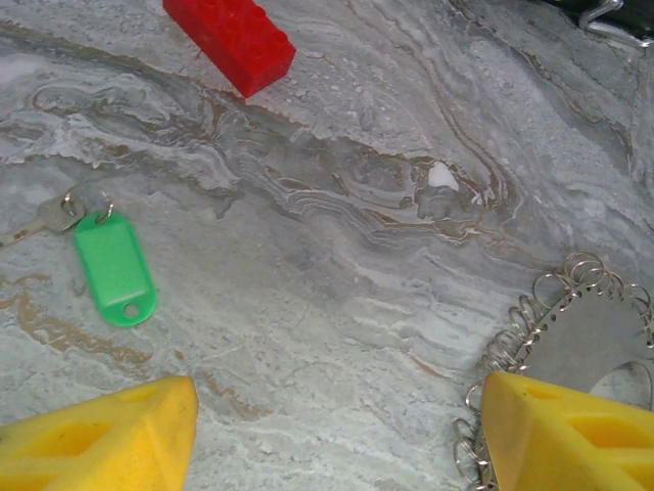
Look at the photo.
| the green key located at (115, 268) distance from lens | 160 millimeters |
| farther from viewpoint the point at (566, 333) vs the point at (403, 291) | The point at (566, 333) |
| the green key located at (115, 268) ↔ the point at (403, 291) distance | 135 millimeters |
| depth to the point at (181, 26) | 203 millimeters |
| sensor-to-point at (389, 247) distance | 215 millimeters |
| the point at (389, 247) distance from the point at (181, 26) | 157 millimeters |
